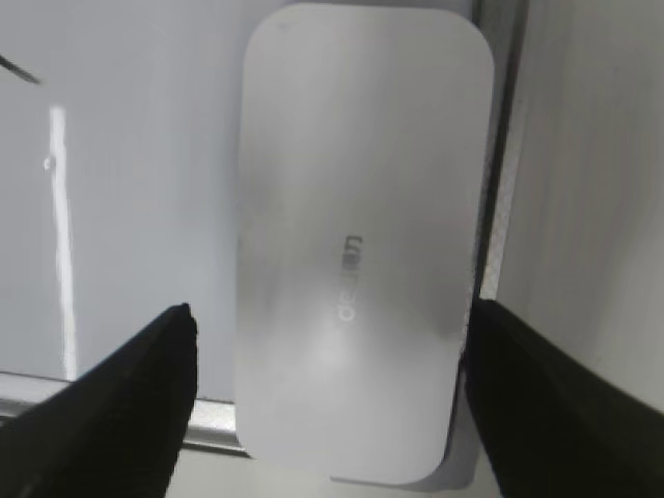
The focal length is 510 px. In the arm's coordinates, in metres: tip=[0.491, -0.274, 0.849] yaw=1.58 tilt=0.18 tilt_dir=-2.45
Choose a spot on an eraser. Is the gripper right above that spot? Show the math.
Eraser: at (364, 238)
Spot straight below the gripper: (336, 304)
Offset right in the image ≈ 0.007 m
Offset up in the image ≈ 0.019 m
Image right, in the arm's axes = (cos(yaw), sin(yaw)) = (cos(1.58), sin(1.58)) = (-0.009, 1.000)
Image up, in the arm's axes = (-sin(yaw), cos(yaw)) = (-1.000, -0.009)
Move = offset right · image right + offset up · image up = 0.007 · (-0.009, 1.000) + 0.019 · (-1.000, -0.009) = (-0.019, 0.007) m
New position = tip + move = (0.491, -0.274) + (-0.019, 0.007) = (0.472, -0.267) m
Length of the move = √((-0.019)² + 0.007²) = 0.02025 m
Lined up (within 0.02 m)? 0.02025 ≥ 0.02, so no
